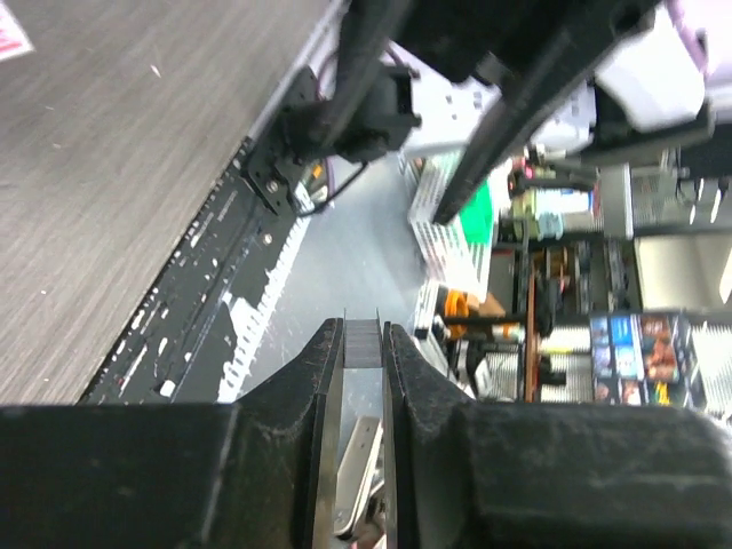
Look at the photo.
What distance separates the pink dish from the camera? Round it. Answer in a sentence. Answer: I can't answer that: there isn't a pink dish in the photo.
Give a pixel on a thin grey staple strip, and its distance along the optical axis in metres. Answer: column 363, row 343, 0.14 m
